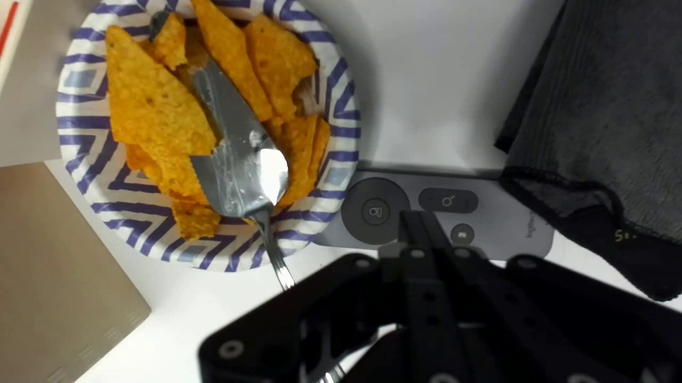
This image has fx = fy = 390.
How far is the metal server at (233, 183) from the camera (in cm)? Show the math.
Actual span ≈ 4.7 cm
Opposite edges: (208, 201), (279, 151)
Span in pixels = √((279 − 208)² + (201 − 151)²) = 87 px
Depth = focal length × actual span ÷ span in pixels = 390 × 4.7 ÷ 87 = 21.1 cm
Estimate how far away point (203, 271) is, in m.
0.244
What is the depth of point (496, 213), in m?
0.216
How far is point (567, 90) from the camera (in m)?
0.163
